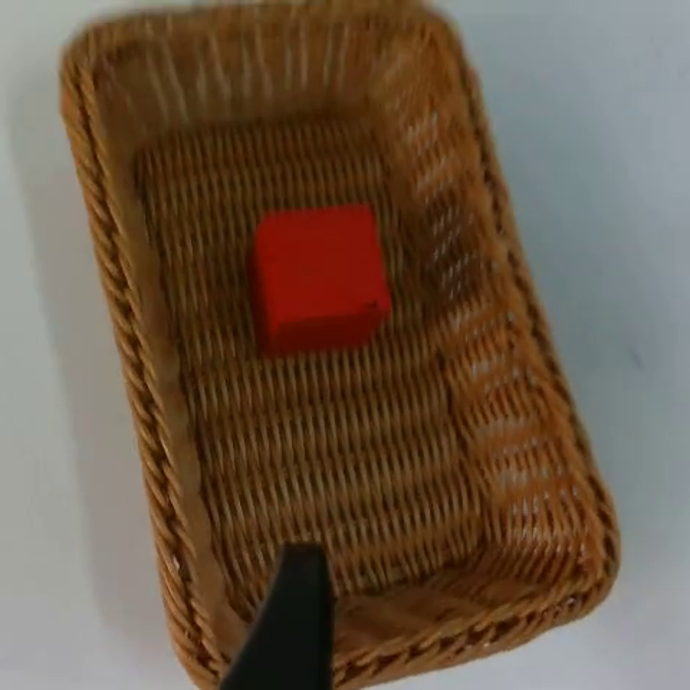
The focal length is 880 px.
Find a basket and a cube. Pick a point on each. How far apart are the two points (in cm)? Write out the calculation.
Basket: pixel (111, 288), depth ≈ 35.8 cm
Cube: pixel (319, 278), depth ≈ 37.1 cm
Difference across the image ≈ 8.6 cm
Depth difference = 37.1 - 35.8 = 1.3 cm
Straight-line distance = √(difference across the image² + depth difference²) = √(8.6² + 1.3²) = 8.7 cm
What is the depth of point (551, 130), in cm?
49.7
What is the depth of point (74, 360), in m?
0.416
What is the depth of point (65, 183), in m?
0.441
